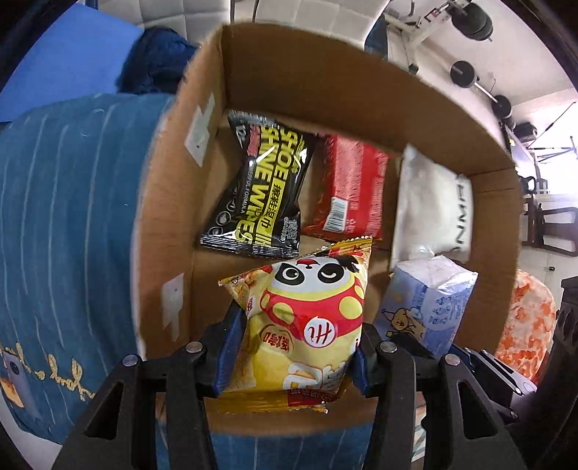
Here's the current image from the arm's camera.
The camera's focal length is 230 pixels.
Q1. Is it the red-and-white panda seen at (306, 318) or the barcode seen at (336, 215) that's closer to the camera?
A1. Of the red-and-white panda seen at (306, 318) and the barcode seen at (336, 215), nearest the camera position is the red-and-white panda.

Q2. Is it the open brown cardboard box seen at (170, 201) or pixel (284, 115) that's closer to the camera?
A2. Of the open brown cardboard box seen at (170, 201) and pixel (284, 115), nearest the camera position is the open brown cardboard box seen at (170, 201).

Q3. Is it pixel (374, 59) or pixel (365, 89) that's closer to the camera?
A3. Of pixel (374, 59) and pixel (365, 89), nearest the camera position is pixel (374, 59).

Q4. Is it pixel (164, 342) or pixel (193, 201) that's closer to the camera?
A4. Of pixel (164, 342) and pixel (193, 201), nearest the camera position is pixel (164, 342).

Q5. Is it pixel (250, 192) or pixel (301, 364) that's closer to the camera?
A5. Of pixel (250, 192) and pixel (301, 364), nearest the camera position is pixel (301, 364).

